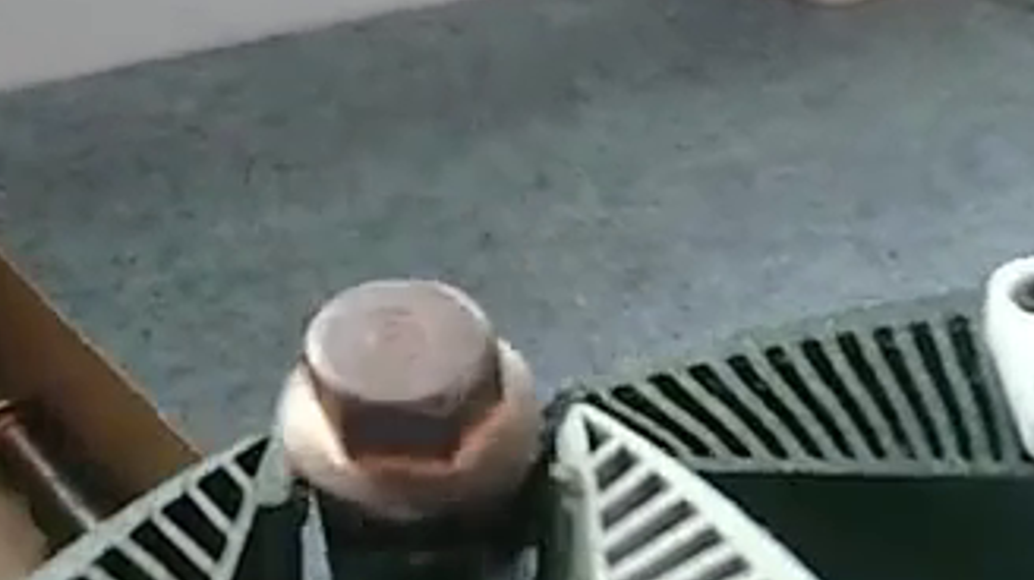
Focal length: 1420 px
Q1. What does the copper hex-head bolt seen at (x=411, y=414) measure across? A rough figure will do.
A1. 22mm.

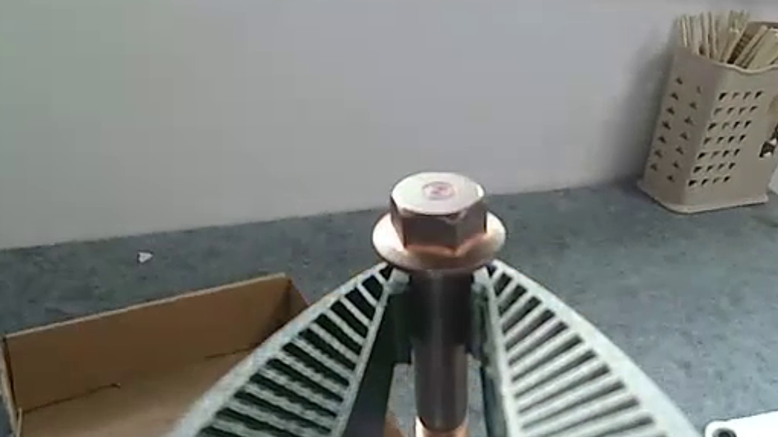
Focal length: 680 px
Q2. What does the bolt seen at (x=439, y=210) measure across? A rough figure will do.
A2. 17mm.

